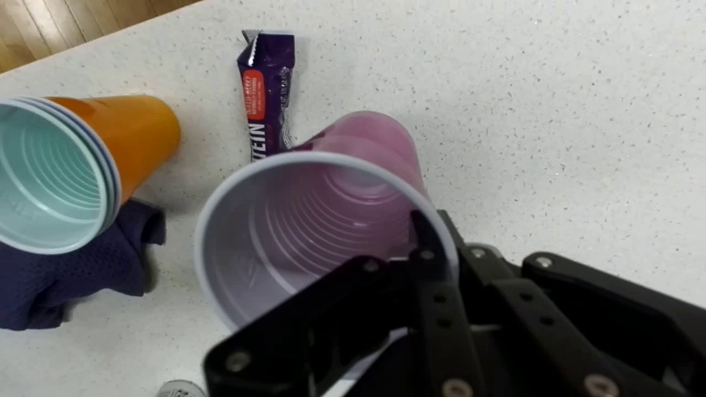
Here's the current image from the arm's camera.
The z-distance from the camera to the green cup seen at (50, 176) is 10.9 inches.
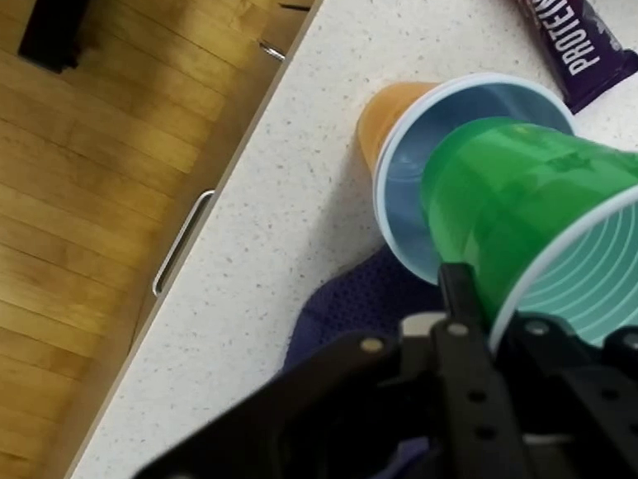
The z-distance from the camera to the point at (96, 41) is 45.3 inches.
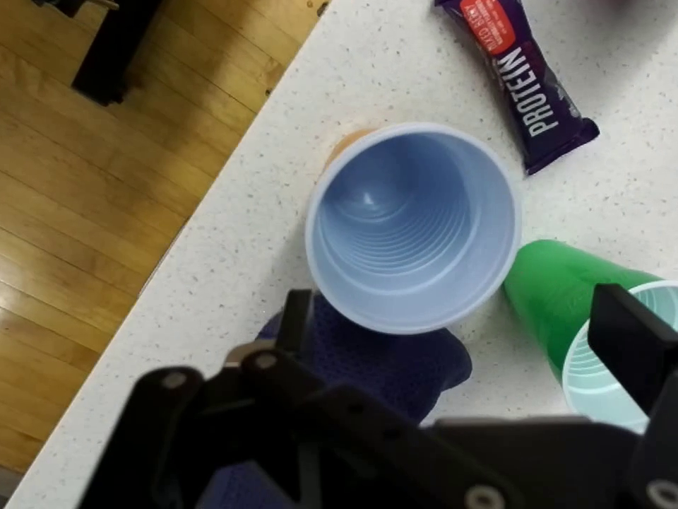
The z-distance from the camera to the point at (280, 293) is 13.8 inches.
